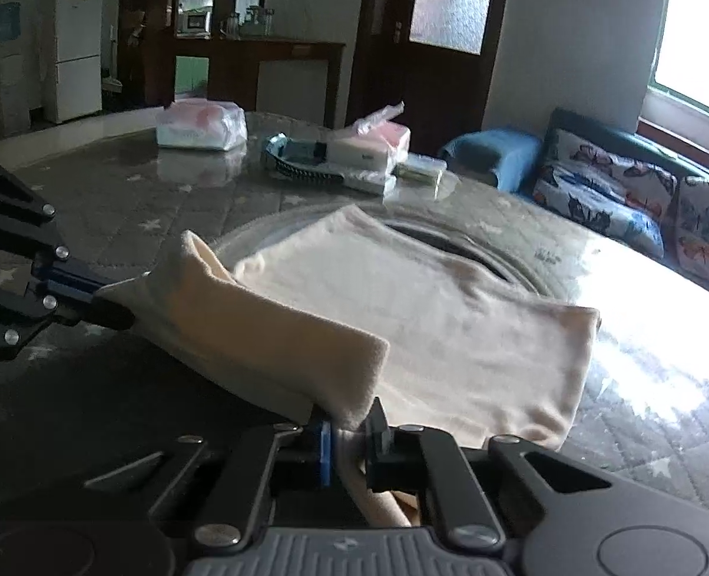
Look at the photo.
i need the depth for the table at (670, 424)
Answer in inches. Leave out the unit.
10.2
i need the depth for the wrapped tissue pack at (202, 127)
Answer in inches. Leave out the unit.
23.3
i need the depth for the point at (238, 79)
Answer in inches. Leave out the unit.
102.5
i need the depth for the tissue box at (375, 142)
Answer in inches. Leave out the unit.
21.8
i need the depth for the point at (68, 109)
Answer in inches. Leave out the unit.
126.7
i need the depth for the dark tray at (305, 162)
Answer in inches. Leave out the unit.
22.1
I'd like to know which is nearer the camera: the garment at (434, 307) or the point at (424, 359).
point at (424, 359)
The point at (447, 485): less than 4.9 inches from camera? Write 1 for yes and 0 for no.
1
